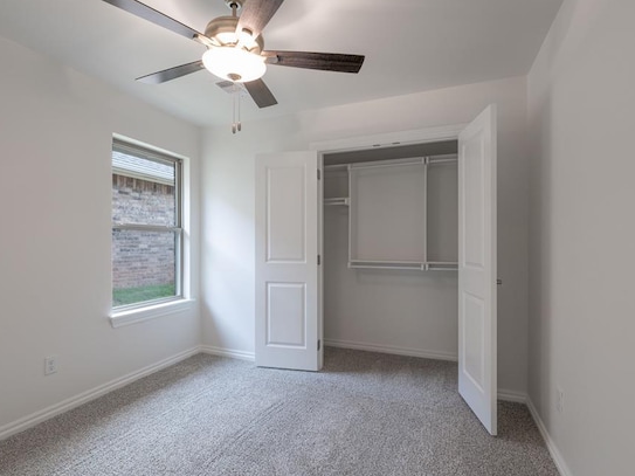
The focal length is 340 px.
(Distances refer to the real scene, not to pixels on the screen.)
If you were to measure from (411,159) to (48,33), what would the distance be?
3.08 meters

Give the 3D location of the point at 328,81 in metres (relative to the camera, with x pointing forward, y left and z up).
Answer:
(2.69, -0.08, 1.25)

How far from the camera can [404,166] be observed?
3.63 m

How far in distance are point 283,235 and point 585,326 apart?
2.33 metres

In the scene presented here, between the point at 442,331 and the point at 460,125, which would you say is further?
the point at 442,331

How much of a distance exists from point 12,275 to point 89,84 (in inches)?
60.4

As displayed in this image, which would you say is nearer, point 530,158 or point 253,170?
point 530,158

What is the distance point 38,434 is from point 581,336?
316 cm

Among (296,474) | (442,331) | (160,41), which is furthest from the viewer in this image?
(442,331)

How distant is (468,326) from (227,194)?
2647 mm

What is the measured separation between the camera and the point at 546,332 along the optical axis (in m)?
2.12

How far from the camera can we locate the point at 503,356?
2680 millimetres

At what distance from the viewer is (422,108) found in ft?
9.65

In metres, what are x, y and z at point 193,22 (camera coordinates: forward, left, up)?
(1.94, 0.73, 1.26)

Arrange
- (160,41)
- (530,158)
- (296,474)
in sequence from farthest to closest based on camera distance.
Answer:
(530,158) → (160,41) → (296,474)

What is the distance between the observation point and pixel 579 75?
63.9 inches

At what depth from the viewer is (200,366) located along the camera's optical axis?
329 cm

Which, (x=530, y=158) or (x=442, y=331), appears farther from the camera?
(x=442, y=331)

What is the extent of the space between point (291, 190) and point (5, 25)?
2.22 m

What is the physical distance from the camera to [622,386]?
1.26 meters

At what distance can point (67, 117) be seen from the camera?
2.43m

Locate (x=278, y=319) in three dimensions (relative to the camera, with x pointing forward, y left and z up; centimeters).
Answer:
(327, 38, -80)

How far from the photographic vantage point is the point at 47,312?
2290 mm
